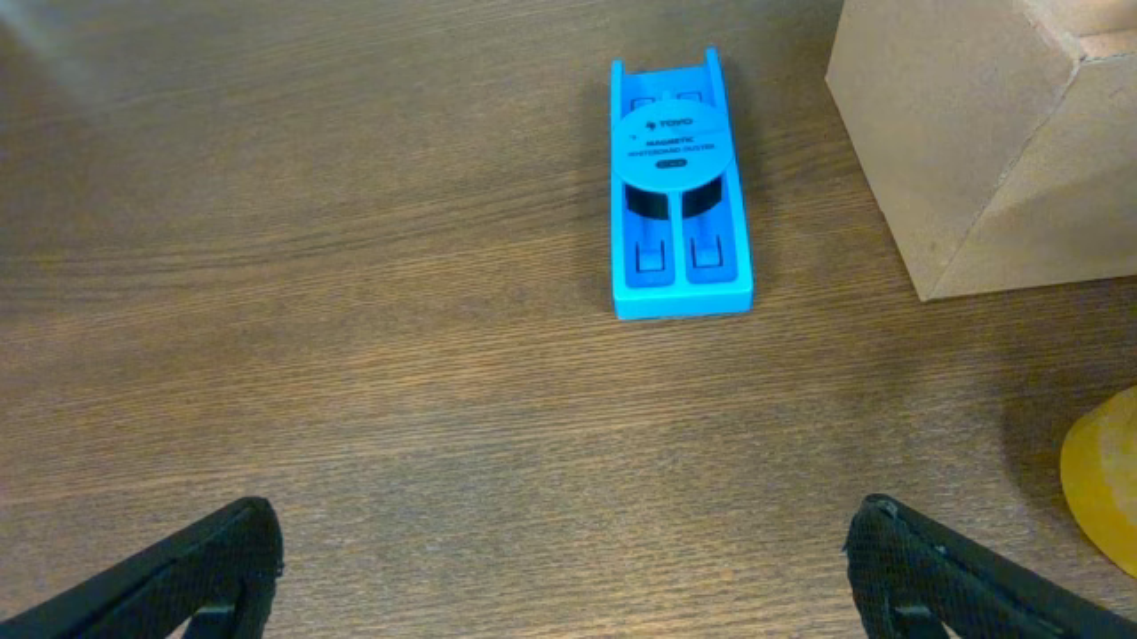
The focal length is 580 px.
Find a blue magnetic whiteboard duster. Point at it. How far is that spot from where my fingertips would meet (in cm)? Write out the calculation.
Where the fingertips would meet: pixel (564, 525), depth ~ 9.5 cm
Blue magnetic whiteboard duster: pixel (681, 242), depth ~ 22.2 cm
Ahead = object depth - fingertip depth = 22.2 - 9.5 = 12.7 cm
Right of the fingertips ~ 4.4 cm
Down from the fingertips ~ -6.4 cm
Total distance = sqrt(ahead**2 + right**2 + down**2) = sqrt(12.7**2 + 4.4**2 + (-6.4)**2) = 14.9 cm
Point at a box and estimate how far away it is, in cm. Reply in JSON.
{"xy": [985, 87], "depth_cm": 16.5}
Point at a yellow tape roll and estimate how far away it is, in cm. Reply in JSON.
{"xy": [1098, 446], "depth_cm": 16.6}
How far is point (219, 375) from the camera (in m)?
0.254
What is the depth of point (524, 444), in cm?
21.5
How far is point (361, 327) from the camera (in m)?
0.254
